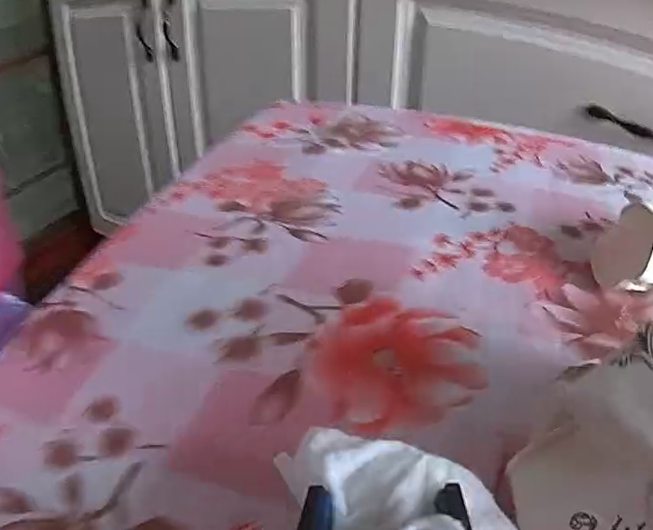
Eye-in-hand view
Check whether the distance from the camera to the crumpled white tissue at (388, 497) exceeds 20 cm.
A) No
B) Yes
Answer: A)
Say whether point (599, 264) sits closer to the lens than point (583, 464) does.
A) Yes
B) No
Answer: B)
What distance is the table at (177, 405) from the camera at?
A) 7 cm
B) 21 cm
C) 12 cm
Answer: B)
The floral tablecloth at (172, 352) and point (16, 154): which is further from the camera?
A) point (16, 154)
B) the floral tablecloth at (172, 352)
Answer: A)
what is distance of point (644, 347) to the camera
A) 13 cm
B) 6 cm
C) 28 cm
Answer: A)
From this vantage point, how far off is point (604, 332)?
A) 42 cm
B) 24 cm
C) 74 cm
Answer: B)
